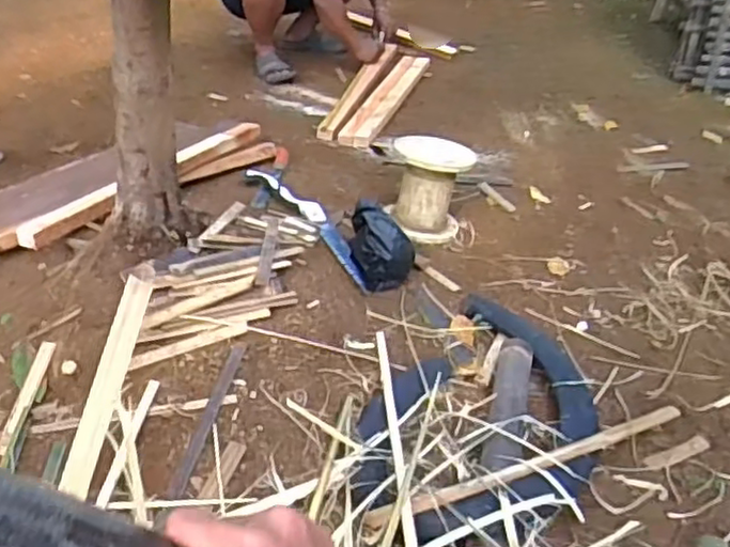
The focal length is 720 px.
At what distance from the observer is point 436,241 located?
1.800 metres

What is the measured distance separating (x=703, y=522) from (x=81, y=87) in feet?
8.001

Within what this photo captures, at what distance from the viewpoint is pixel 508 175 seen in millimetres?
2244

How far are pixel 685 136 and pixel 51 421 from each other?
7.693 ft

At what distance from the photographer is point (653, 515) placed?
1.137m

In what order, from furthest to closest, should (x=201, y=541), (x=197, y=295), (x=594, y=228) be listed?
1. (x=594, y=228)
2. (x=197, y=295)
3. (x=201, y=541)

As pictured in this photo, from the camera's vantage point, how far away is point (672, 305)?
165.7cm

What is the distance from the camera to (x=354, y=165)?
7.169 feet

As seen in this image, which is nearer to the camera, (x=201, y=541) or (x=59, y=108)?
(x=201, y=541)

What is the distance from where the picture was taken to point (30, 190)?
179.8 centimetres

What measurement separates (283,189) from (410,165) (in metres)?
0.321

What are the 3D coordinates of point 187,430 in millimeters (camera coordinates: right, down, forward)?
(-284, 250, 1126)

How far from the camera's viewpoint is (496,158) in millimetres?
2339

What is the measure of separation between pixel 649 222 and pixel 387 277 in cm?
92.0

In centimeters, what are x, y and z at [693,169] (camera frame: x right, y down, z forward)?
(104.0, -32.9, 241.0)

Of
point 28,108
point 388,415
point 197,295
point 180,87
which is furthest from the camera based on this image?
point 180,87

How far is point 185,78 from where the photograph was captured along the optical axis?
2.777 metres

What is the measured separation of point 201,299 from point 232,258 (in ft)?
0.423

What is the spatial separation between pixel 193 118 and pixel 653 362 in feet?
5.017

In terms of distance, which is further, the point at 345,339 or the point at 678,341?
the point at 678,341

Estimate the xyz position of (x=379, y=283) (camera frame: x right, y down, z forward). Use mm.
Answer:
(31, 22, 1558)

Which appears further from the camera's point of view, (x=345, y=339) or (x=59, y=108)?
(x=59, y=108)

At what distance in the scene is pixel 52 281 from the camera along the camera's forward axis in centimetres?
139.0
